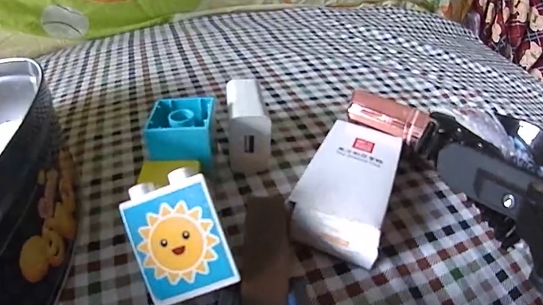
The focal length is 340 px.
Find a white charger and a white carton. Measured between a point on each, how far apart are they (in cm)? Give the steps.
White charger: at (249, 132), depth: about 17.5 cm
White carton: at (345, 190), depth: about 14.5 cm
Offset across the image: about 5.4 cm
Depth offset = 17.5 - 14.5 = 3.0 cm
Total distance = sqrt(offset across the image^2 + depth offset^2) = sqrt(5.4^2 + 3.0^2) = 6.2 cm
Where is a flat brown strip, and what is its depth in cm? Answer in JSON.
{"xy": [265, 245], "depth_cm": 12.6}
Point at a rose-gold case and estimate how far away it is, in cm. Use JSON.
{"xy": [389, 116], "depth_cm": 17.7}
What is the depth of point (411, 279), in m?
0.142
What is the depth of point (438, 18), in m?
0.491
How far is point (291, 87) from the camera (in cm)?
27.2
